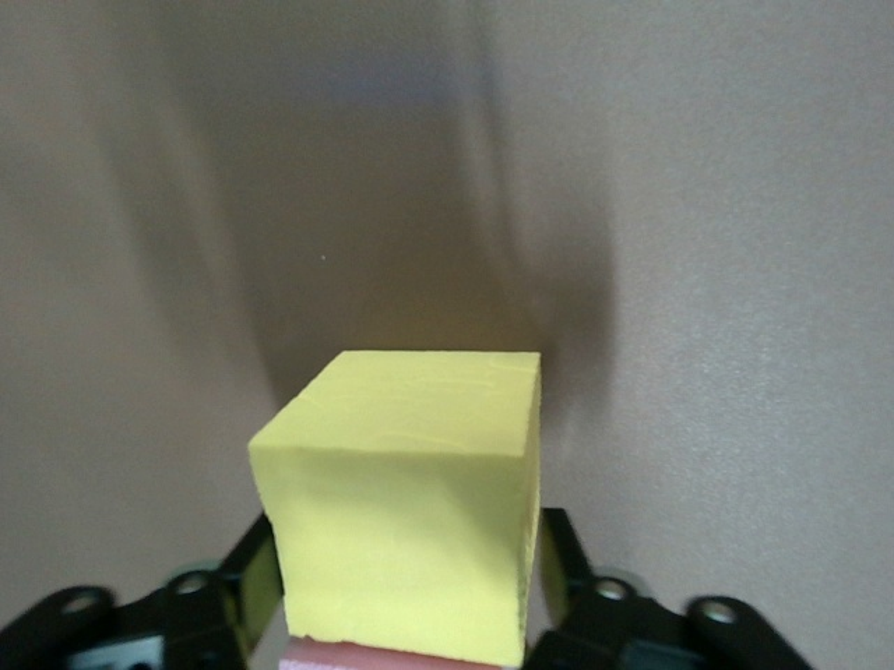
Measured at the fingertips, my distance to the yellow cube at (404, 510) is 2.0 inches.
